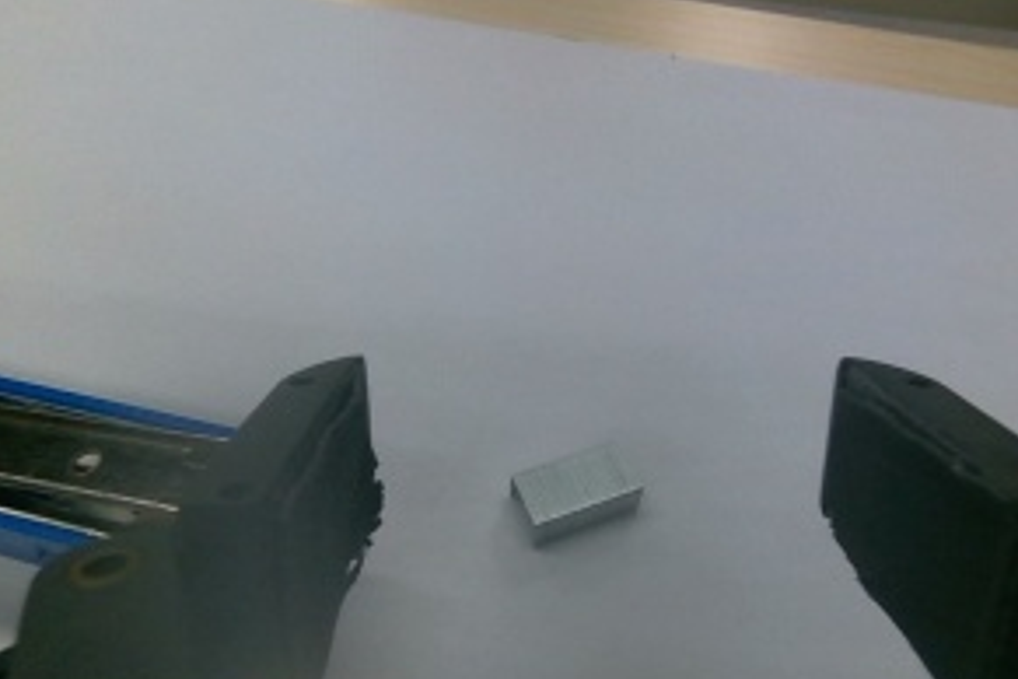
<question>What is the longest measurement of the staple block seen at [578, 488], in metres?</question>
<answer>Estimated 0.022 metres.</answer>
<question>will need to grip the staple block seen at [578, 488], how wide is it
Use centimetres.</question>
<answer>My estimate is 1.5 centimetres.</answer>
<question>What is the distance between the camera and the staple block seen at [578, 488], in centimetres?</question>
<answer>Depth: 15.2 centimetres.</answer>
